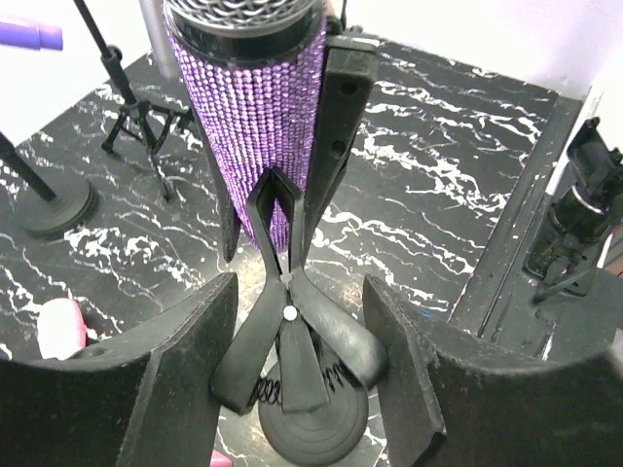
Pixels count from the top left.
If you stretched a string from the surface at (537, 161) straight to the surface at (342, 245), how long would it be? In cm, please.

31.6 centimetres

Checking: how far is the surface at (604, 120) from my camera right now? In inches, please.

22.3 inches

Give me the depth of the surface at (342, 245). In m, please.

0.482 metres

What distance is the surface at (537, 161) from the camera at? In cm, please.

54.0 centimetres

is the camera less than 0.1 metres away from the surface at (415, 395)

yes

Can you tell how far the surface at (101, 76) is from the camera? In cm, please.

69.3 centimetres

